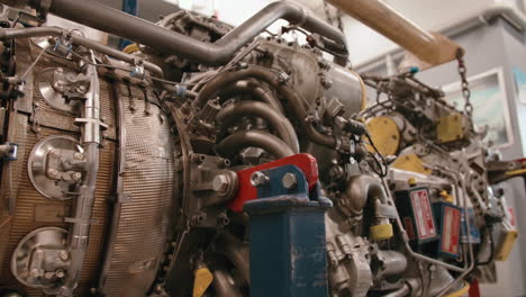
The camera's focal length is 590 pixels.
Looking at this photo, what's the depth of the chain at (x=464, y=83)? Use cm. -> 213.4
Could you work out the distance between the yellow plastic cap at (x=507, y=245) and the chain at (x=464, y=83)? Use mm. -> 601
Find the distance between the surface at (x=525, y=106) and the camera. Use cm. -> 256.9
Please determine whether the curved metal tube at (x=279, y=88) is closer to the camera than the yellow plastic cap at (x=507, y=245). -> Yes
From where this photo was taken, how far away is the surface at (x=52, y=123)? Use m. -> 0.913
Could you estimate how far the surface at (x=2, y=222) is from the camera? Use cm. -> 85.2
